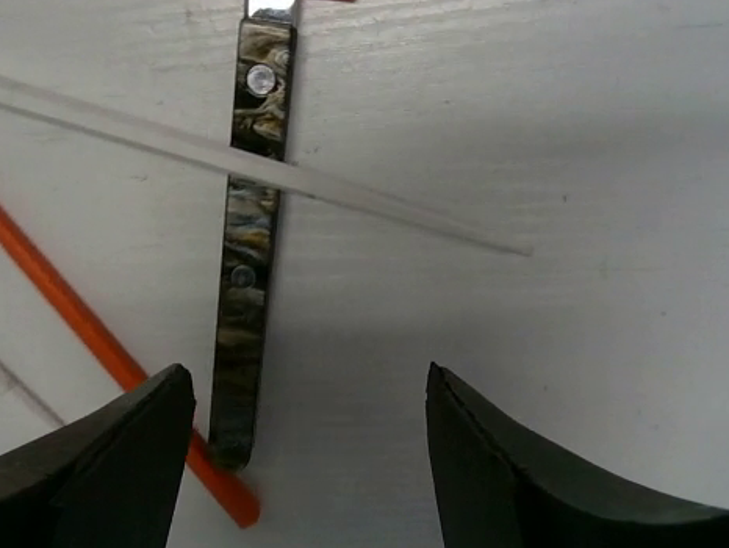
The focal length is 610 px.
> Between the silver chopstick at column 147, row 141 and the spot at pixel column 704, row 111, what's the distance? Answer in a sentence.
The real-world distance between the silver chopstick at column 147, row 141 and the spot at pixel column 704, row 111 is approximately 12.9 cm.
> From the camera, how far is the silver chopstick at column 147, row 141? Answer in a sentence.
The silver chopstick at column 147, row 141 is at a depth of 14.9 cm.
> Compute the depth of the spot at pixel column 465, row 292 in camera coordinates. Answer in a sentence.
The spot at pixel column 465, row 292 has a depth from the camera of 15.6 cm.
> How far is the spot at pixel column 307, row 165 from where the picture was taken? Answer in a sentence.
Relative to the camera, the spot at pixel column 307, row 165 sits at a depth of 14.9 cm.
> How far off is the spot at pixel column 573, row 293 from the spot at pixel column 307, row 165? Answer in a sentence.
Measured in 3D, the distance from the spot at pixel column 307, row 165 to the spot at pixel column 573, row 293 is 7.3 cm.
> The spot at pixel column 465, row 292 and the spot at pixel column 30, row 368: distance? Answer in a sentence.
Going straight from the spot at pixel column 465, row 292 to the spot at pixel column 30, row 368 covers 12.3 cm.
